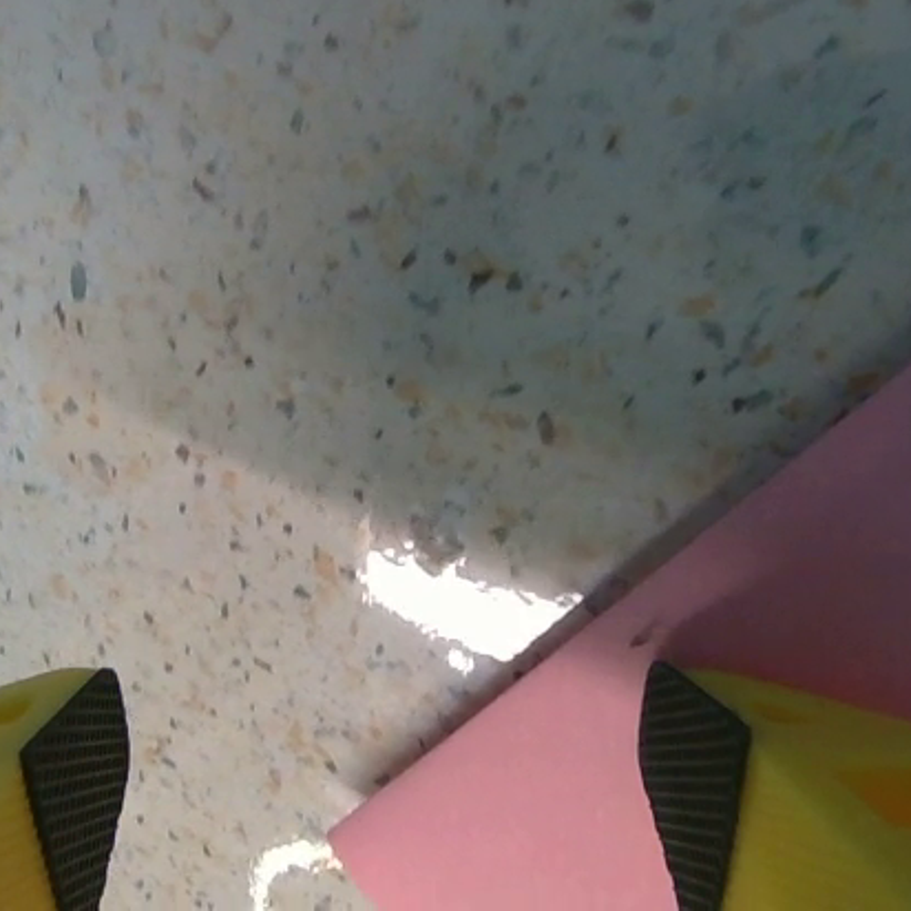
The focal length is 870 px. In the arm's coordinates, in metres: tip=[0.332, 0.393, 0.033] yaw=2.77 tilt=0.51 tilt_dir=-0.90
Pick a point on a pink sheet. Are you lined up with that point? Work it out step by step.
Pink sheet: at (896, 578)
Spot straight below the gripper: (456, 625)
Offset right in the image ≈ 0.048 m
Offset up in the image ≈ 0.018 m
Image right, in the arm's axes = (cos(yaw), sin(yaw)) = (cos(2.77), sin(2.77)) = (-0.932, 0.363)
Image up, in the arm's axes = (-sin(yaw), cos(yaw)) = (-0.363, -0.932)
Move = offset right × image right + offset up × image up = 0.048 × (-0.932, 0.363) + 0.018 × (-0.363, -0.932) = (-0.051, 0.001) m
Goal = tip + move = (0.332, 0.393) + (-0.051, 0.001) = (0.281, 0.394) m
Length of the move = √((-0.051)² + 0.001²) = 0.051 m
Lined up (within 0.02 m)? 0.051 ≥ 0.02, so no
